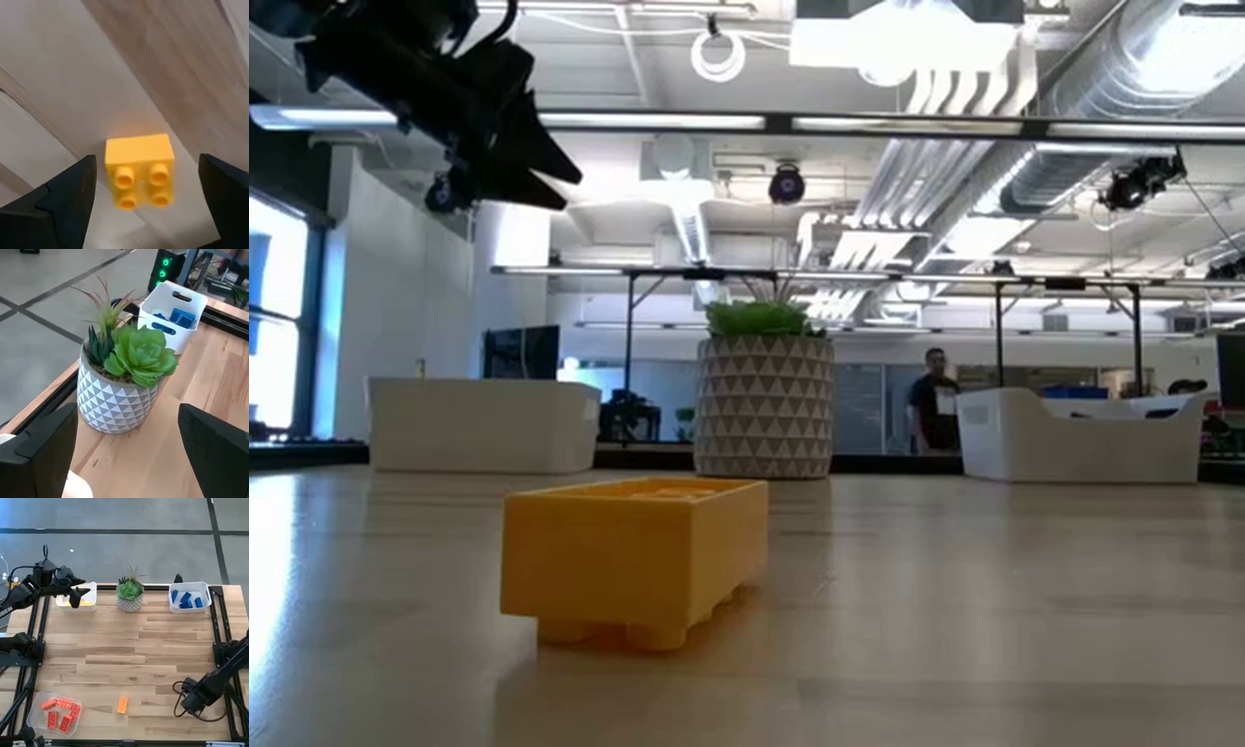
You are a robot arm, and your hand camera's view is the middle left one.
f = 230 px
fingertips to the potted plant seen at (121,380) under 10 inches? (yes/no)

yes

